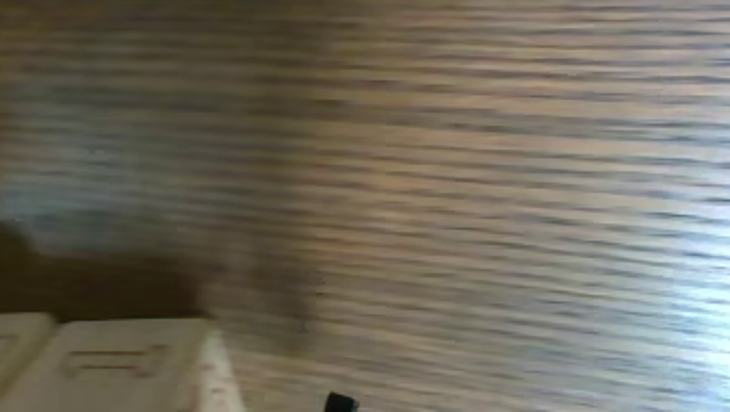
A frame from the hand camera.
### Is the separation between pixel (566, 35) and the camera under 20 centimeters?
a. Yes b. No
a

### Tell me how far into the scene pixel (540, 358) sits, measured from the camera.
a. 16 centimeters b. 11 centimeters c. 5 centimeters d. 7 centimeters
b

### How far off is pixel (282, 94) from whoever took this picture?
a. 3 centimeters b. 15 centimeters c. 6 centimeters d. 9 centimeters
d

